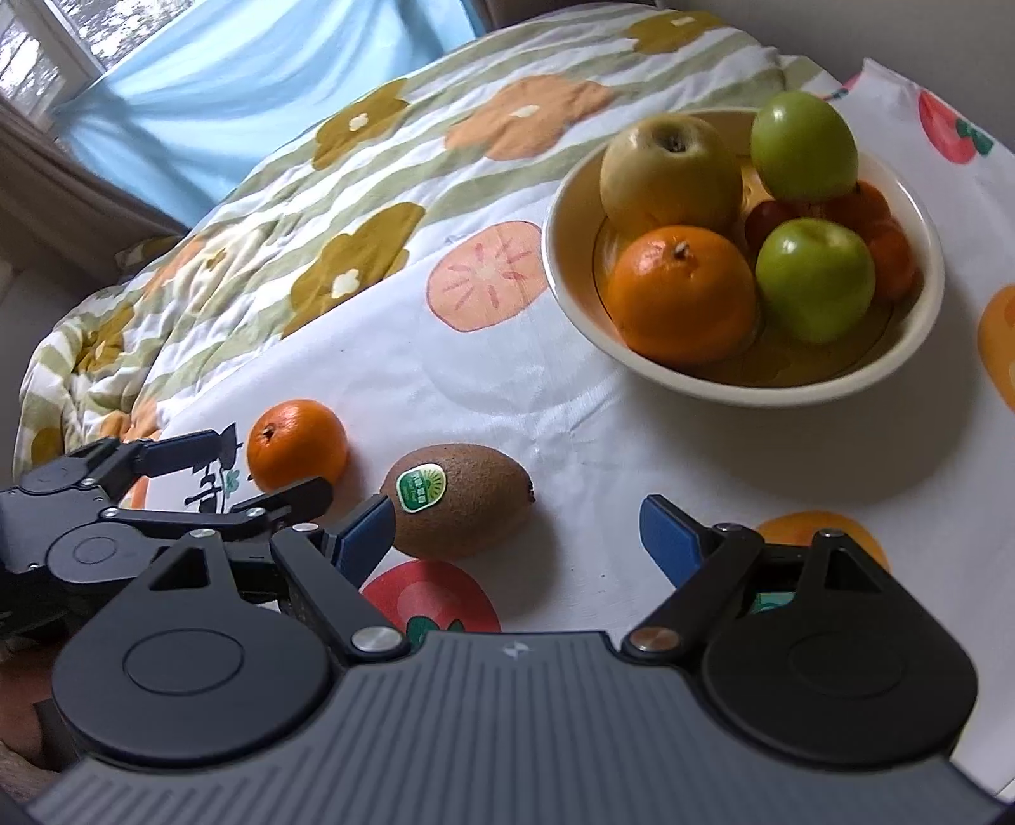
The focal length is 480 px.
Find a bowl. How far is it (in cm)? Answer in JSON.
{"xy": [780, 370], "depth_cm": 17.1}
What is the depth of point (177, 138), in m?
1.058
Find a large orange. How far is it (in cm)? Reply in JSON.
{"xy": [678, 293], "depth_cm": 16.0}
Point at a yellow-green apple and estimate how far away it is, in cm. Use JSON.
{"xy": [816, 268], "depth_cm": 14.4}
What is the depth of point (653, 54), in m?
0.674
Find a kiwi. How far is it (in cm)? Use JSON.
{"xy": [456, 497], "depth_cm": 17.2}
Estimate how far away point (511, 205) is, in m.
0.576
